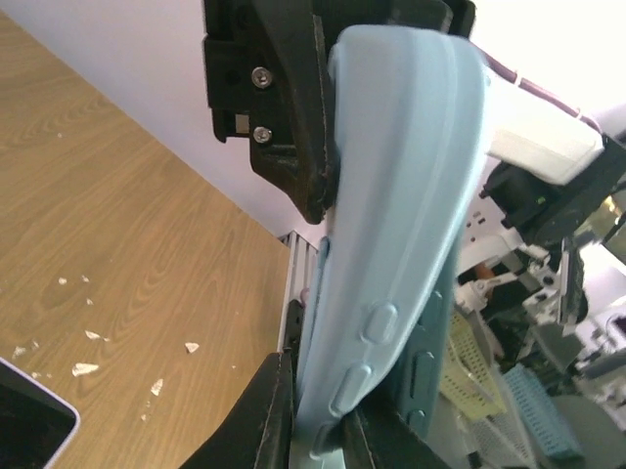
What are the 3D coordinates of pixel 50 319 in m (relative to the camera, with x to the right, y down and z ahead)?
(-0.233, 0.073, 0.338)

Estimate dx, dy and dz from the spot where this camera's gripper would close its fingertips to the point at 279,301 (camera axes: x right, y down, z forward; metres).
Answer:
(-0.053, 0.068, 0.527)

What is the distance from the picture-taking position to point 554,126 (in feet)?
1.039

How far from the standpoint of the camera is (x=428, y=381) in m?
0.064

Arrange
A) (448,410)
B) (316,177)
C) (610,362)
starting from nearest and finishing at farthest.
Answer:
(316,177)
(448,410)
(610,362)

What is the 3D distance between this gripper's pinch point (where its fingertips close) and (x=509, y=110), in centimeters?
28.0

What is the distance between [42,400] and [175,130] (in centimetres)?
51.2

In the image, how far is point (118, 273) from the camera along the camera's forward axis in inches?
16.70

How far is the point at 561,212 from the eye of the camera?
1.239 feet

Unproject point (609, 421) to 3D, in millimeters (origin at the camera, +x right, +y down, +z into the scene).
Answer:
(1085, 666, 1383)

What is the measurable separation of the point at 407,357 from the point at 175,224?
529mm

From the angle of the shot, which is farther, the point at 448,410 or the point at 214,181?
the point at 448,410

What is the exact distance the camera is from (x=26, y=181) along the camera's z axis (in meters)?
0.408

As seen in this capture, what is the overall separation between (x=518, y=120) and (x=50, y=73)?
61.3cm

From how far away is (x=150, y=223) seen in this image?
20.12 inches

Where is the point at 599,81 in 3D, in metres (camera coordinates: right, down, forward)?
(0.487, -0.266, 0.643)

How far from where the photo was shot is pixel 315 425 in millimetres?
67

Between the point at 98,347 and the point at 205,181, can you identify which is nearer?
the point at 98,347

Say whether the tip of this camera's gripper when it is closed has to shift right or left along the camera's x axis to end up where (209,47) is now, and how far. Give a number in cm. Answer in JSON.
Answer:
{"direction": "left", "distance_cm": 3.8}

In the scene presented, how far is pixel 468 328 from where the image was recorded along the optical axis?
1.079 meters

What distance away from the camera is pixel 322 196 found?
0.086 m

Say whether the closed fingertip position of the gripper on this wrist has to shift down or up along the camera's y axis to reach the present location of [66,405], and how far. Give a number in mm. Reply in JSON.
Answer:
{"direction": "down", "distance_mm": 96}

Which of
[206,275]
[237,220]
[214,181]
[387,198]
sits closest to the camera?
[387,198]

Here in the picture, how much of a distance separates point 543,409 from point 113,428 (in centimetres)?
144.3

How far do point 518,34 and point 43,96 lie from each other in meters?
0.707

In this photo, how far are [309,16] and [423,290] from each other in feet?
0.294

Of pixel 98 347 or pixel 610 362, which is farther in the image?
pixel 610 362
